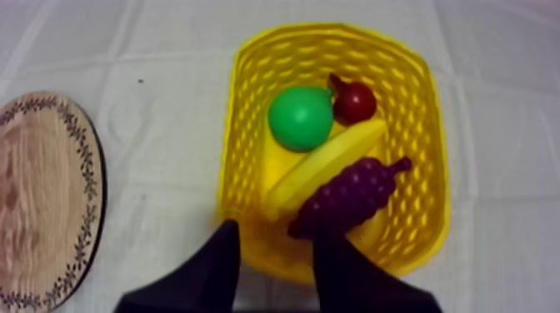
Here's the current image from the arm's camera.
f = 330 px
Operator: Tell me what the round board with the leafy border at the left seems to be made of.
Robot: It seems to be made of wood, or something with a wood-grain look.
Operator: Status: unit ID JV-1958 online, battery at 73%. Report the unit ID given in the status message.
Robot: The unit ID is JV-1958.
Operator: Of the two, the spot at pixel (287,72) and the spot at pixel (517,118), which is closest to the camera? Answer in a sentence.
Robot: The spot at pixel (287,72) is nearer the lens.
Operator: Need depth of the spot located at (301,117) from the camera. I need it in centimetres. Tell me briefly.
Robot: Approximately 30.2 centimetres.
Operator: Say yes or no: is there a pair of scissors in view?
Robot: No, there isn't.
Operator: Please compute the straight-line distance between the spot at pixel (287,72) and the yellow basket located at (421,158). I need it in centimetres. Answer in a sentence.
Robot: My estimate is 15.7 centimetres.
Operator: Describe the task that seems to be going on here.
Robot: The gripper seems to be putting toy fruit into a container or taking it out.
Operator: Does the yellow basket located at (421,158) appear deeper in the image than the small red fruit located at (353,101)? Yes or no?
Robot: no
